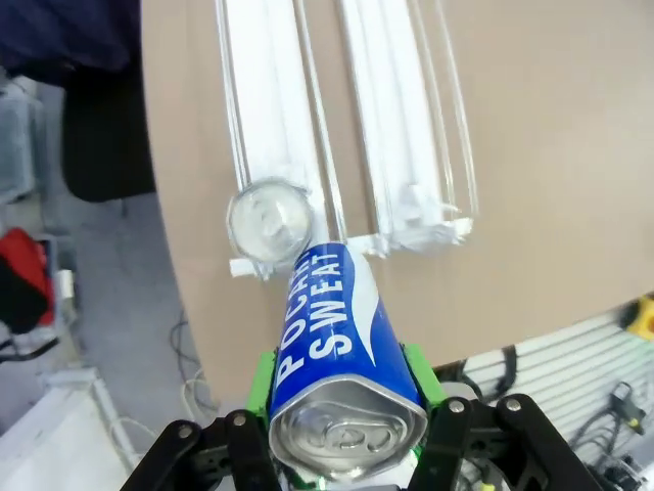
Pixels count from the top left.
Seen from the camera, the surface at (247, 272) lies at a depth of 0.361m.
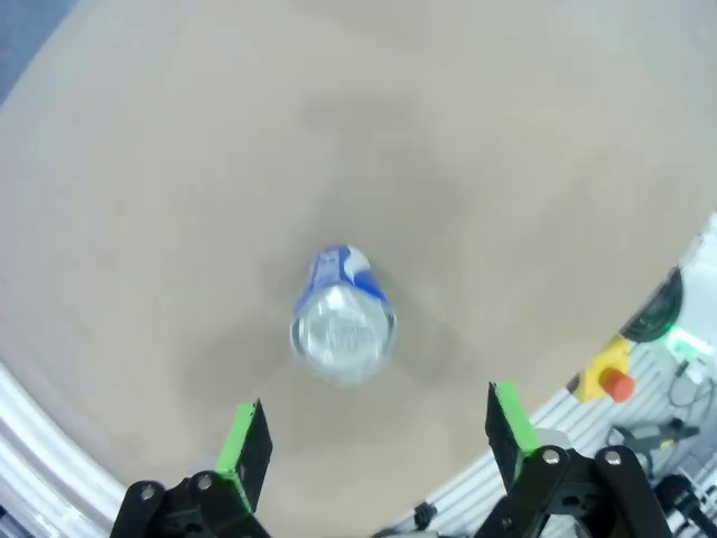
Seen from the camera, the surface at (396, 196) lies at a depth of 0.308m.
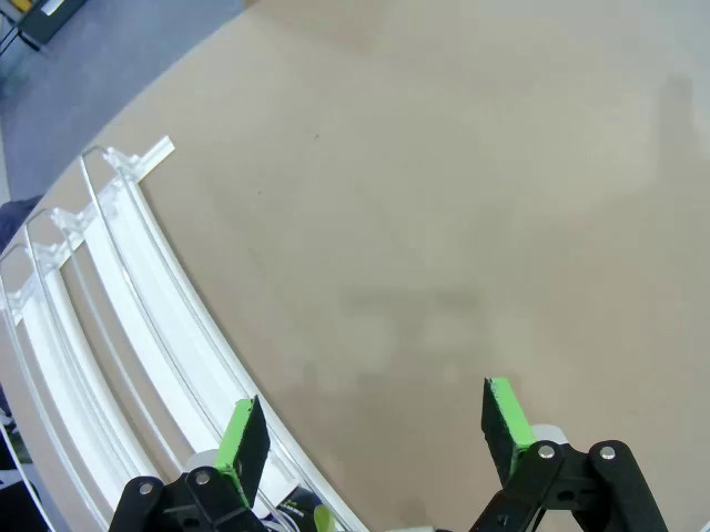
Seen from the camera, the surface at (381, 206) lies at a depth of 0.255m.
